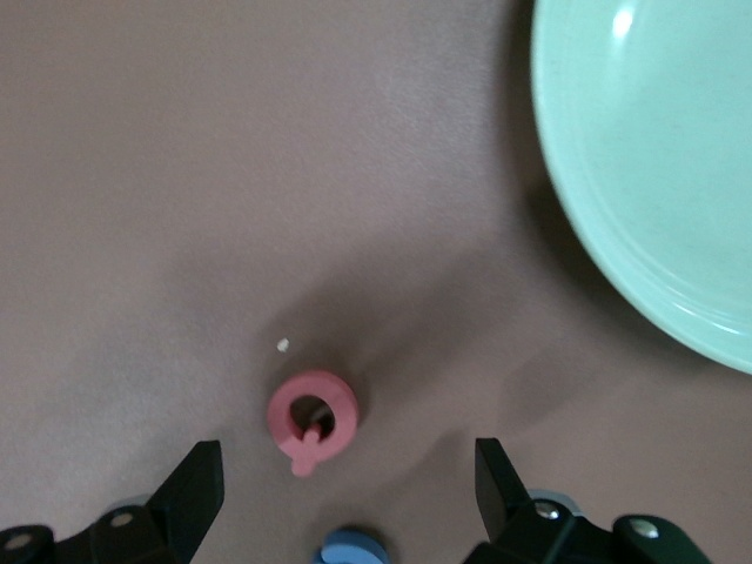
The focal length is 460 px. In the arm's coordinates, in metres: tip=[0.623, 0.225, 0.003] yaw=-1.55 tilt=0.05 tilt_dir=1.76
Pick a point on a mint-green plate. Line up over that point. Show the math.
Mint-green plate: at (658, 178)
Where the gripper would land: (350, 441)
Error right in the image: about 0.106 m
Error up in the image: about 0.096 m
Image right, in the arm's axes = (cos(yaw), sin(yaw)) = (cos(-1.55), sin(-1.55)) = (0.021, -1.000)
Image up, in the arm's axes = (-sin(yaw), cos(yaw)) = (1.000, 0.021)
Move = error right * image right + error up * image up = 0.106 * (0.021, -1.000) + 0.096 * (1.000, 0.021) = (0.098, -0.104) m
Goal = tip + move = (0.623, 0.225) + (0.098, -0.104) = (0.721, 0.121) m
Distance to move = sqrt(0.098^2 + (-0.104)^2) = 0.143 m
Lined up already (within 0.02 m)? 0.143 >= 0.02, so no
